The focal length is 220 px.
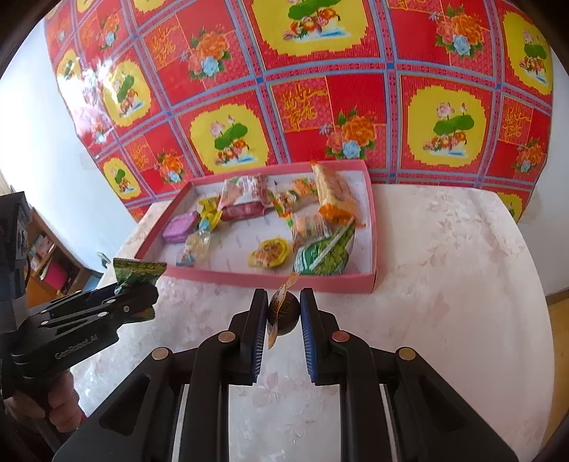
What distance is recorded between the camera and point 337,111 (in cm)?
21.6

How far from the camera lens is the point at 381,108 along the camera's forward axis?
0.198m

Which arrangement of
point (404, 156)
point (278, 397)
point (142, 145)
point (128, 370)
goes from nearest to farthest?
1. point (278, 397)
2. point (128, 370)
3. point (404, 156)
4. point (142, 145)

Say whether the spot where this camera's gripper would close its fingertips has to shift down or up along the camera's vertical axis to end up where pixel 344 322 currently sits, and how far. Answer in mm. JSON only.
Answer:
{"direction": "down", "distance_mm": 31}

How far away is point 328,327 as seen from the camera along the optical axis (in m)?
0.086

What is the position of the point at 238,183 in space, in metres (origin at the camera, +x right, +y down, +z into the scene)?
(-0.062, -0.072, 0.280)

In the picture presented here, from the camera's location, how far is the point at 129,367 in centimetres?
16.2

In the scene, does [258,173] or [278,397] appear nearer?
[278,397]

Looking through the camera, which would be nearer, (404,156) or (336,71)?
(336,71)

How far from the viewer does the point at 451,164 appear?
0.215 meters

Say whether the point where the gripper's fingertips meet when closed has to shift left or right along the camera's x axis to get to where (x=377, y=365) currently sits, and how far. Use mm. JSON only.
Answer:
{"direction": "right", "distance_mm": 31}

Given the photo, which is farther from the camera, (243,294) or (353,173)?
(353,173)

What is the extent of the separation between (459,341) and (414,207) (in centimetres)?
15.9

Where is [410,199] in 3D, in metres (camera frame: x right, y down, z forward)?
(0.153, -0.047, 0.233)

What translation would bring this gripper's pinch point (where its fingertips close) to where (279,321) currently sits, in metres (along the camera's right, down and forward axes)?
(-0.004, 0.006, -0.024)

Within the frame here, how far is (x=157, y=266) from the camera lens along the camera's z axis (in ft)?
0.572

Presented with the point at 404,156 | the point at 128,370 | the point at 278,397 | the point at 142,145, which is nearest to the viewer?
the point at 278,397

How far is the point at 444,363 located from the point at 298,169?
27.7cm

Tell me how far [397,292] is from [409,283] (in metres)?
0.015

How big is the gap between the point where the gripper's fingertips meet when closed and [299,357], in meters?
0.059

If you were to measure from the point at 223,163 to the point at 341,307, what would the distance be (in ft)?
0.850

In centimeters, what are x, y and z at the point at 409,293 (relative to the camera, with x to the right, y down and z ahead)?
(10.6, 4.7, 16.1)

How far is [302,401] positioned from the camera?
0.125 meters

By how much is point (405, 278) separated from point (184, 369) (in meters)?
0.180

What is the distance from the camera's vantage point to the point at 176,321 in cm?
19.6

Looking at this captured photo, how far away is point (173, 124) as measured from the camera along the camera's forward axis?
0.856 ft

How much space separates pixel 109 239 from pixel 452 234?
98.2 centimetres
